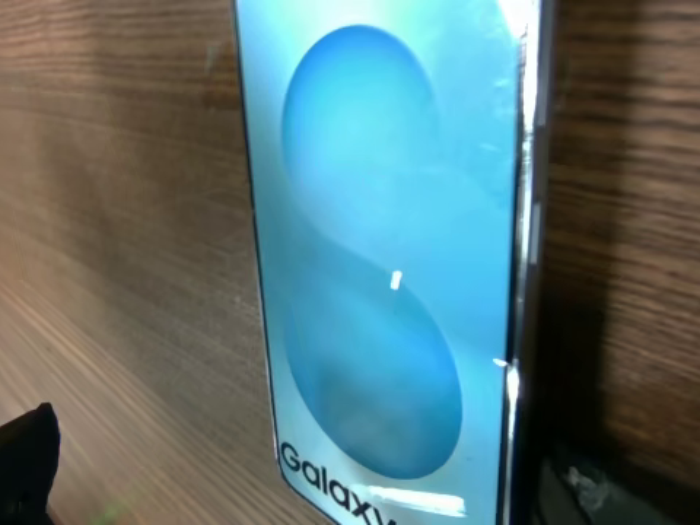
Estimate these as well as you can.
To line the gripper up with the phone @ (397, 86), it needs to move 0.8 inches right.
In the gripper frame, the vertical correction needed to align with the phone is 2.5 inches up.
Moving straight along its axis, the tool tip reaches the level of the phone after 0.6 inches.
